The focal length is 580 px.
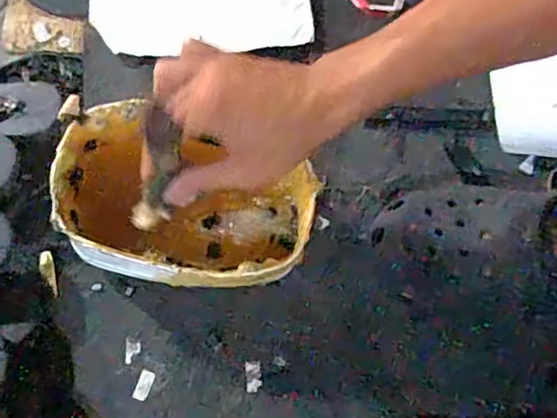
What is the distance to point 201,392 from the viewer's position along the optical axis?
1.578 feet

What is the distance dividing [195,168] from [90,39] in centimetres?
25.2

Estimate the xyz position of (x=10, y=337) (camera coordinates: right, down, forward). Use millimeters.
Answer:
(-212, 102, 437)

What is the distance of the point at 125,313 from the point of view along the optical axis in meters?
0.486

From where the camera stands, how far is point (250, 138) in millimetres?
386

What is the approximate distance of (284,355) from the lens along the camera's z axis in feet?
1.643

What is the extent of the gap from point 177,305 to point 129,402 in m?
0.089

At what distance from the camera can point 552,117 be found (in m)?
0.560

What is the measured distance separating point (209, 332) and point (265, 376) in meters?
0.059

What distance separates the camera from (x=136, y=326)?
0.484 m

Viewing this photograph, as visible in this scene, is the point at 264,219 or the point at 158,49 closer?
the point at 264,219

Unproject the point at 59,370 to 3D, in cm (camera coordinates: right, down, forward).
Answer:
(-17.5, 12.9, 44.6)

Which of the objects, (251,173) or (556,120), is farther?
(556,120)

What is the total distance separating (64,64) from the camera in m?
0.542

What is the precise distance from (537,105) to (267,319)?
12.00 inches

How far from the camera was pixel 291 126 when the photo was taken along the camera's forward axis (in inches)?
15.20

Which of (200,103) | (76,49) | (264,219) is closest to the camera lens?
(200,103)

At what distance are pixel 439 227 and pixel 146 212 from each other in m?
0.244

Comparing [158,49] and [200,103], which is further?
[158,49]

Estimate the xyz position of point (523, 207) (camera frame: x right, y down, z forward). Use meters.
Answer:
(0.196, -0.002, 0.523)

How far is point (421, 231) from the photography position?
51.5cm

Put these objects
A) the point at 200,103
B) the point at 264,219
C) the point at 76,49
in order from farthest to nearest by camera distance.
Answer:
the point at 76,49, the point at 264,219, the point at 200,103

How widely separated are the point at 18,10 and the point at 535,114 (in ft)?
1.648
